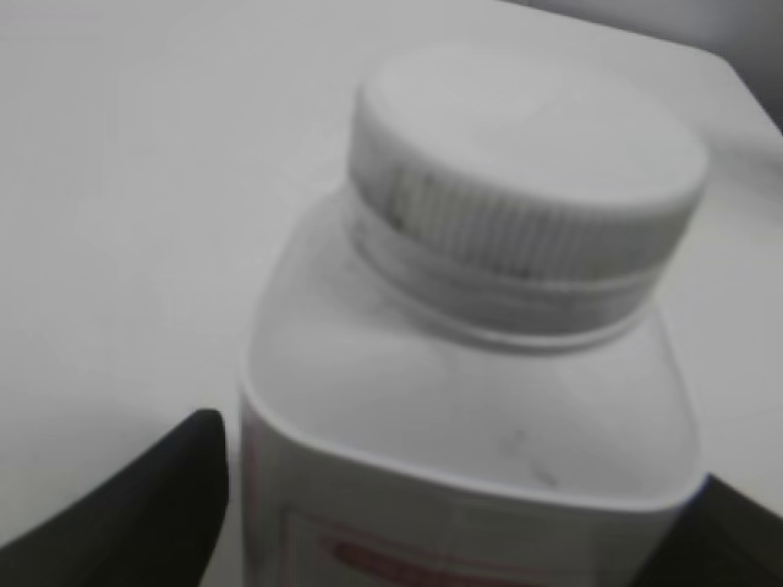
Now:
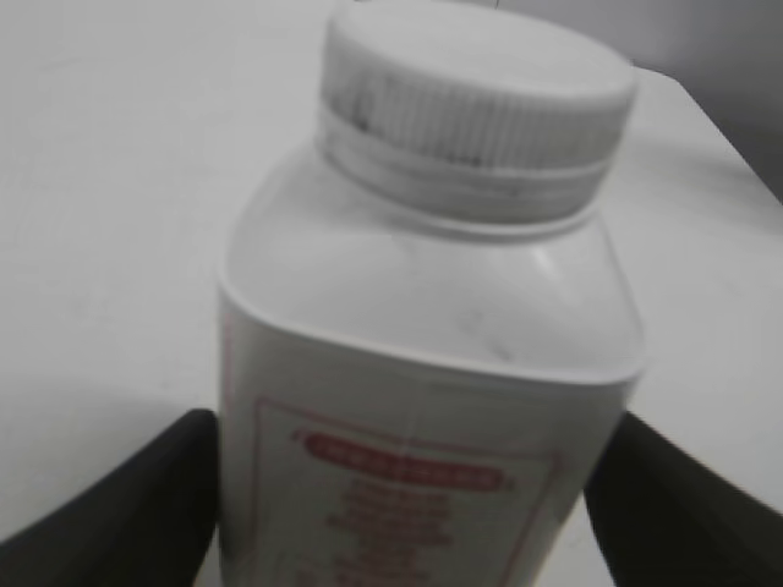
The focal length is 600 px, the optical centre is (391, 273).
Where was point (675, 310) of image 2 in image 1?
[714, 319]
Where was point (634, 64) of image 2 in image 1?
[677, 41]
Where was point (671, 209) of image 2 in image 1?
[712, 206]
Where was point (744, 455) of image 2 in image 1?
out of view
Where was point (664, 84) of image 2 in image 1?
[709, 64]
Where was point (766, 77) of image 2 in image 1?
out of view
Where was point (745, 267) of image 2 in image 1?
out of view
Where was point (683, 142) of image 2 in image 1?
[727, 129]
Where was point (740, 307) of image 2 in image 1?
out of view
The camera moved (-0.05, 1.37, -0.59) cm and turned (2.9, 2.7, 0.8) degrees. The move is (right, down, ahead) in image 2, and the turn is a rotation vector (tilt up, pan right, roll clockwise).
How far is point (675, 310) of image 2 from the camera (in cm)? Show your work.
Same point in image 1: (714, 319)
Lens distortion: small
With the camera's turn undone = (714, 319) rotated by (-2.9, -2.7, -0.8) degrees = (681, 344)
Disparity in y = 344 - 310 = 34 px
Pixels from centre = 344 - 273 = 71 px
Depth = (focal length · move down - pixels from centre · move ahead) / disparity = (600 · 1.37 - 71 · (-0.59)) / 34 = (822 - (-41.89)) / 34 = 863.89 / 34 = 25.4 cm
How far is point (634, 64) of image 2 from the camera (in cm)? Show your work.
Same point in image 1: (677, 41)
Lens distortion: small
With the camera's turn undone = (677, 41) rotated by (-2.9, -2.7, -0.8) degrees = (635, 76)
Disparity in y = 76 - 64 = 12 px
Pixels from centre = 76 - 273 = -197 px
Depth = (focal length · move down - pixels from centre · move ahead) / disparity = (600 · 1.37 - (-197) · (-0.59)) / 12 = (822 - 116.23) / 12 = 705.77 / 12 = 58.8 cm
